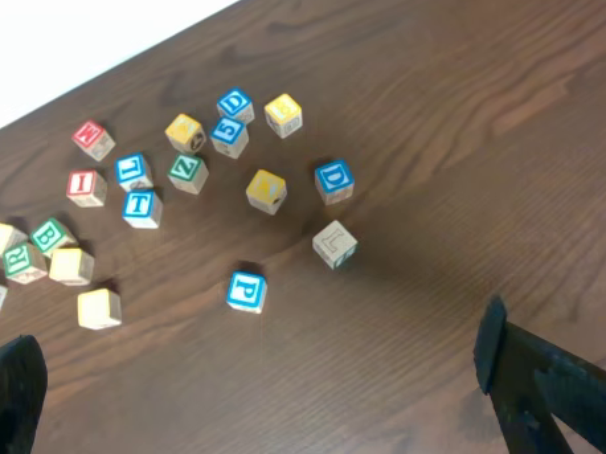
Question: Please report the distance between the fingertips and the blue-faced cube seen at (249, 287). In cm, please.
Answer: 30.0 cm

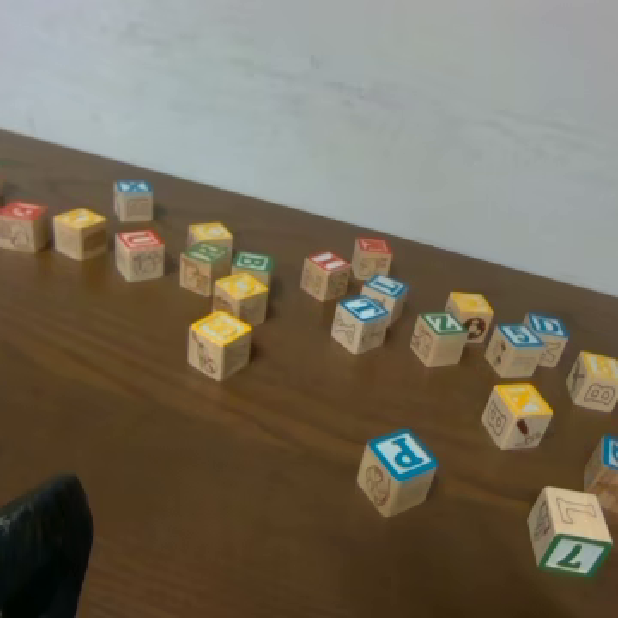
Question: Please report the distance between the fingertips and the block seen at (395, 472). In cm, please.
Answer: 19.7 cm

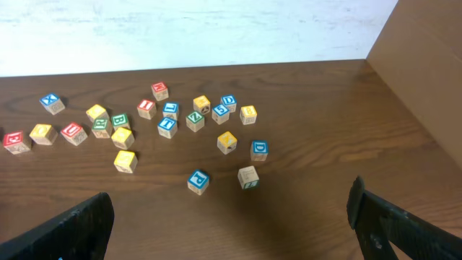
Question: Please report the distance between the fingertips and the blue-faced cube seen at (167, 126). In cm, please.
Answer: 41.6 cm

